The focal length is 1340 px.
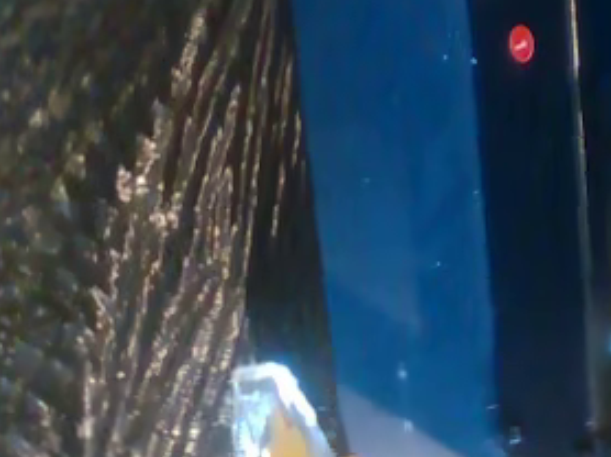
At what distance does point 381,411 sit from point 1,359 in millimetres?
153

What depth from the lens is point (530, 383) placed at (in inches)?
16.39

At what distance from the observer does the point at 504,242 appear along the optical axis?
1.352 feet

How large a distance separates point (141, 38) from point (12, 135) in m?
0.038

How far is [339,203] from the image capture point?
1.277ft

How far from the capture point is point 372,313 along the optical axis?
0.400m

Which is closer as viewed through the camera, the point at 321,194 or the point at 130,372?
the point at 130,372

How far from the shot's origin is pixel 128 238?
0.300 m

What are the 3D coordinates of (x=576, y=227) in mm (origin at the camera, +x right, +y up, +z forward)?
(79, 0, 390)

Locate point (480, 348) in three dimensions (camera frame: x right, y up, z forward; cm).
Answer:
(5.5, -3.8, 42.4)

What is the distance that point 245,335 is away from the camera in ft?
1.035

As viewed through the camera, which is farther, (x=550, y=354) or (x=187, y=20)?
(x=550, y=354)

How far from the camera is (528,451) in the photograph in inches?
16.68

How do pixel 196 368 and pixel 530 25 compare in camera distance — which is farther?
pixel 530 25

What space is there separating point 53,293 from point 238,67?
0.229 ft

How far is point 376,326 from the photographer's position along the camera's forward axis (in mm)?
401

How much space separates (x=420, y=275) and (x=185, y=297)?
11.8 centimetres
